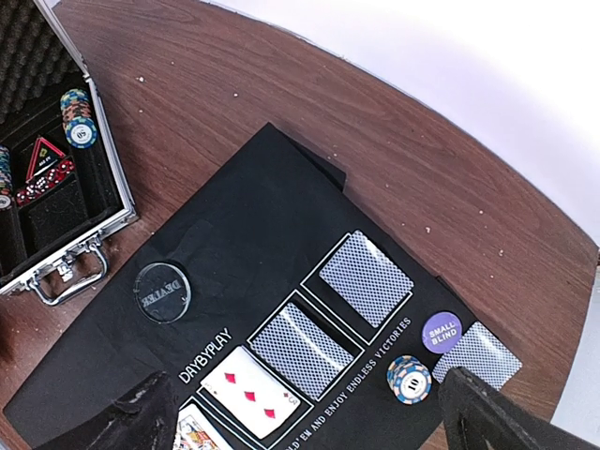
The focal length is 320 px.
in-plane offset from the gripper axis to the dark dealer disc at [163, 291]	left 140 millimeters and down 89 millimeters
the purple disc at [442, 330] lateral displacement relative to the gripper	right 147 millimeters
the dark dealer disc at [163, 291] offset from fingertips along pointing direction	175 millimeters
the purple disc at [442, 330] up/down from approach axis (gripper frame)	down 141 millimeters
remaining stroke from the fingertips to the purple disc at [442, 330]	174 millimeters
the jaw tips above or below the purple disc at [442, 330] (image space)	below
